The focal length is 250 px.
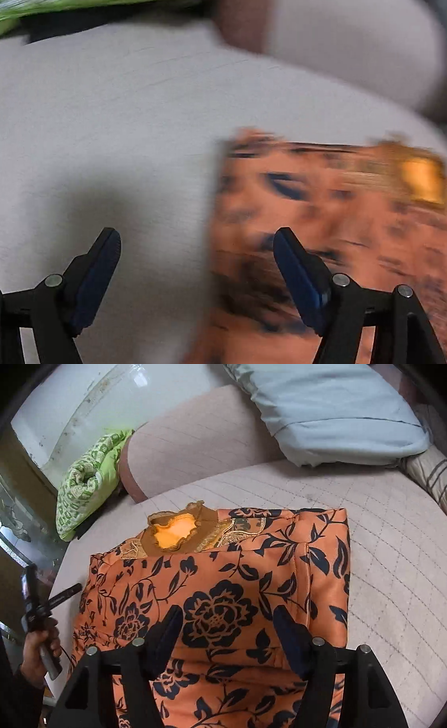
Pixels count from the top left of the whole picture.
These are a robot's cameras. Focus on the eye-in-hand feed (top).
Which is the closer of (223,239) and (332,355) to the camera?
(332,355)

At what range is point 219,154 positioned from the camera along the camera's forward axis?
204 mm

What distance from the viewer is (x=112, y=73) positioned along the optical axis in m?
0.242

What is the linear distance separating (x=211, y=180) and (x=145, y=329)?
0.383 ft

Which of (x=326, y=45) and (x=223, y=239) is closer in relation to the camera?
(x=223, y=239)

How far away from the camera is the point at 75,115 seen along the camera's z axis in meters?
0.199

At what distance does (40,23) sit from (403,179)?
552 millimetres

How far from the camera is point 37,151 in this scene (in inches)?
6.64

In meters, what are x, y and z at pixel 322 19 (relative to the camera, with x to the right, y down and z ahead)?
(0.166, -0.250, 0.306)

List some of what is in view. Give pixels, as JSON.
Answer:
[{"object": "garment", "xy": [356, 243]}]

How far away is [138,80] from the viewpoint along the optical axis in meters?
0.243

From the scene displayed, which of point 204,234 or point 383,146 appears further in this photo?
point 383,146

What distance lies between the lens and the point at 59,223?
0.142 m

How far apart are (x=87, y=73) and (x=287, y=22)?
0.986 feet

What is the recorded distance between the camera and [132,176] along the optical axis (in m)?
0.176

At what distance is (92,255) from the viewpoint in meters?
0.081

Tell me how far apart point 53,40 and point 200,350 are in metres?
0.419

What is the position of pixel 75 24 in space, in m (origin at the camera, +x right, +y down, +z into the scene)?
(-0.227, -0.245, 0.272)
